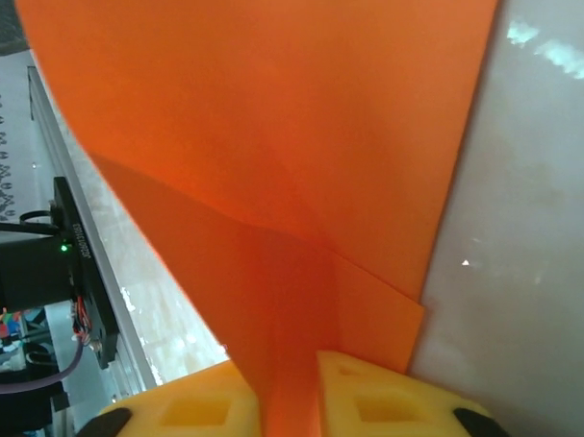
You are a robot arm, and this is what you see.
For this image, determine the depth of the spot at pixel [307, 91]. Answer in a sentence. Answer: I'd say 0.077 m.
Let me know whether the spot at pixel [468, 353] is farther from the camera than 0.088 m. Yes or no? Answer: no
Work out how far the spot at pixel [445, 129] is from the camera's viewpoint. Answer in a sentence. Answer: It's about 0.066 m away.
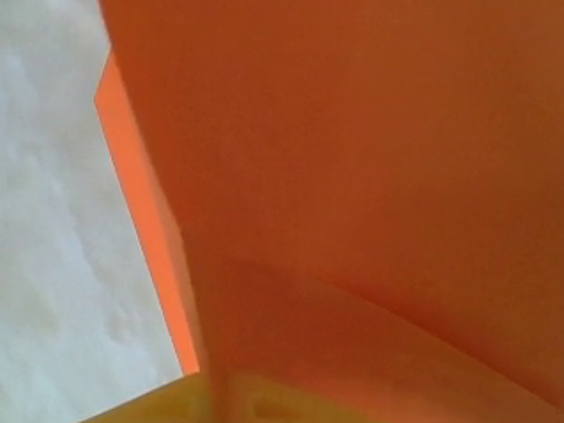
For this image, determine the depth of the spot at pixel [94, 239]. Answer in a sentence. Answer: I'd say 0.142 m.
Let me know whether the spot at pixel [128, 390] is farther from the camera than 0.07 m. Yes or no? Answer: yes
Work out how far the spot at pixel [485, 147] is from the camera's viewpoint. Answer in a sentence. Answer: It's about 0.103 m away.
